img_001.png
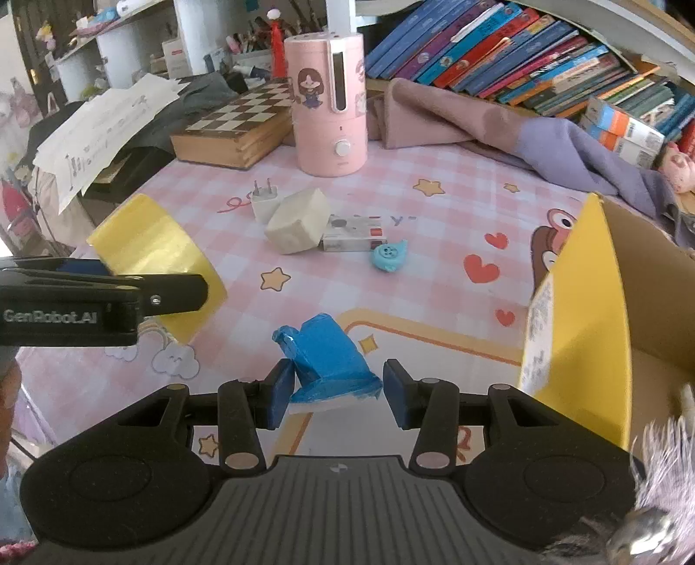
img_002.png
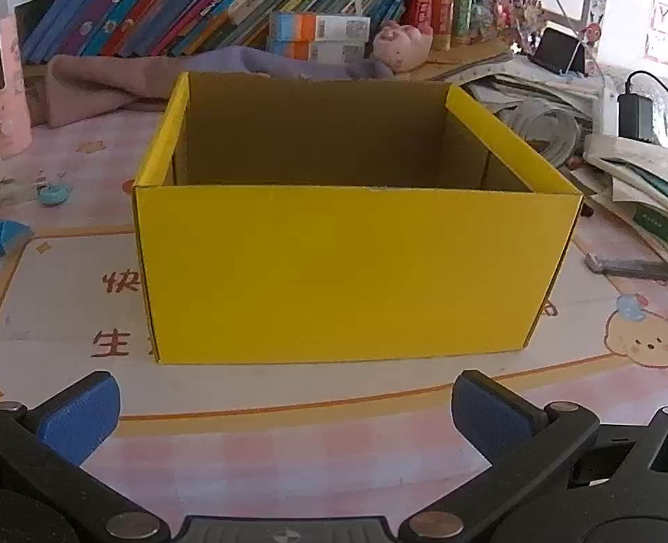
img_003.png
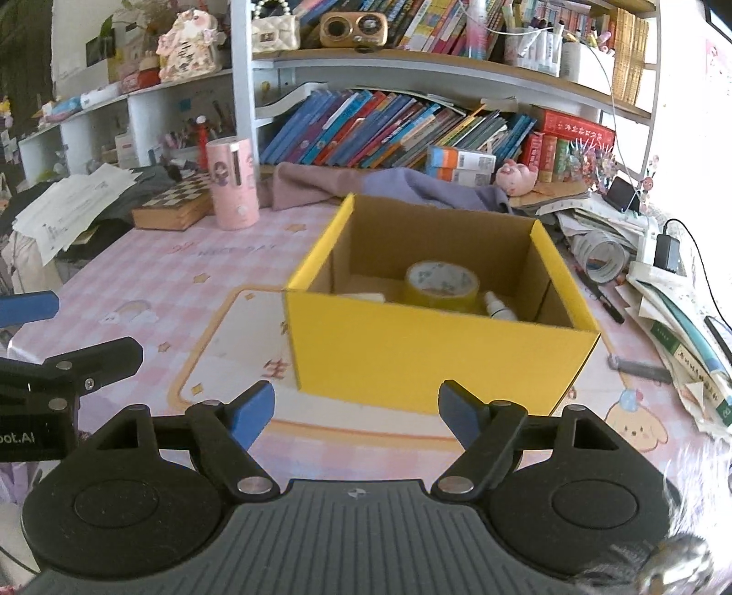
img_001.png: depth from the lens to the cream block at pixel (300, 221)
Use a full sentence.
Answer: In camera coordinates, the cream block at pixel (300, 221) has a depth of 10.2 in.
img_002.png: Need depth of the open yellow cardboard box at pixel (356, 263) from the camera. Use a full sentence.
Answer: The z-distance from the camera to the open yellow cardboard box at pixel (356, 263) is 10.5 in.
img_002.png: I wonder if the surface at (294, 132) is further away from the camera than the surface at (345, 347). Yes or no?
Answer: Yes
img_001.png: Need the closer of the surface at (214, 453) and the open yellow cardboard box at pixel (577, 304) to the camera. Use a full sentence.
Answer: Of the surface at (214, 453) and the open yellow cardboard box at pixel (577, 304), the camera is closer to the open yellow cardboard box at pixel (577, 304).
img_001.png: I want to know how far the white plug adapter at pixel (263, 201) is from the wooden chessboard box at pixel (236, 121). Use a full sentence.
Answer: The real-world distance between the white plug adapter at pixel (263, 201) and the wooden chessboard box at pixel (236, 121) is approximately 7.2 in.
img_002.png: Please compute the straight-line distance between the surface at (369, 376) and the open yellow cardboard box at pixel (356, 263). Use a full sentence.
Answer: The segment joining the surface at (369, 376) and the open yellow cardboard box at pixel (356, 263) has a length of 3.2 in.
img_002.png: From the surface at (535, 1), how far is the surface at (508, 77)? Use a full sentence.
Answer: The distance from the surface at (535, 1) to the surface at (508, 77) is 11.7 in.
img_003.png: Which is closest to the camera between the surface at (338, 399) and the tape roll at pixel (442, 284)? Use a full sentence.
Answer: Of the tape roll at pixel (442, 284) and the surface at (338, 399), the one nearer the lens is the surface at (338, 399).
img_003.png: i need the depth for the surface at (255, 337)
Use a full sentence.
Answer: The distance between the lens and the surface at (255, 337) is 14.9 in.
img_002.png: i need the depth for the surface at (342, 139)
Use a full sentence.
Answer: The surface at (342, 139) has a depth from the camera of 17.7 in.
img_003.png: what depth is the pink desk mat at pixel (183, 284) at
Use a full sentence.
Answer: Relative to the camera, the pink desk mat at pixel (183, 284) sits at a depth of 18.1 in.
